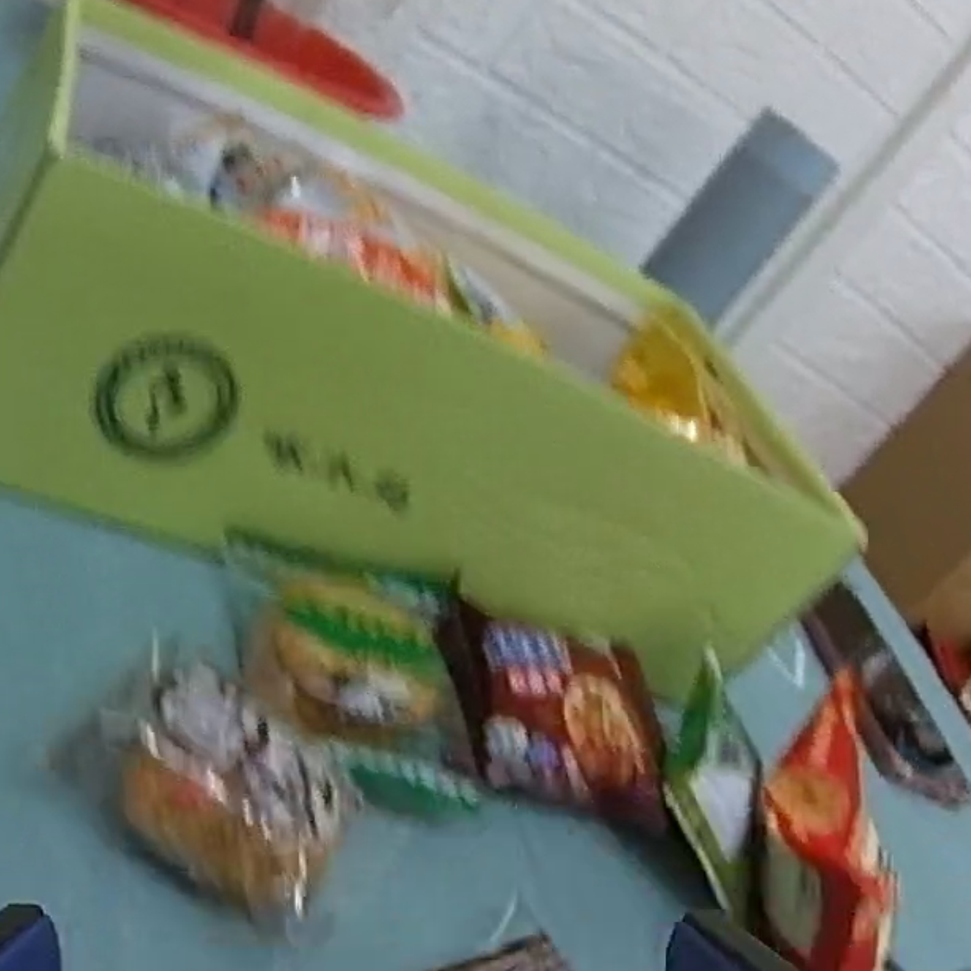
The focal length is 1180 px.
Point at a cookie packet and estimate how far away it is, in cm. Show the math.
Pixel: (223, 782)
Endpoints: (130, 728), (330, 859)
Size in pixels = √((330 - 130)² + (859 - 728)²) = 239 px
Physical size ≈ 4.7 cm
Depth = focal length × physical size / size in pixels = 1180 × 4.7 / 239 = 23.2 cm
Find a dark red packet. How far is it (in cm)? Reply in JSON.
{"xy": [557, 709], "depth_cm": 31.7}
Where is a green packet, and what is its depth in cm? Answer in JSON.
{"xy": [350, 636], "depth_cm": 29.6}
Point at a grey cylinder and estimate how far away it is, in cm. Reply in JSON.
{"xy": [745, 193], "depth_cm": 62.8}
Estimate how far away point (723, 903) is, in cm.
32.4
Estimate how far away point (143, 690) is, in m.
0.233
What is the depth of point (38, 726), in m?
0.245
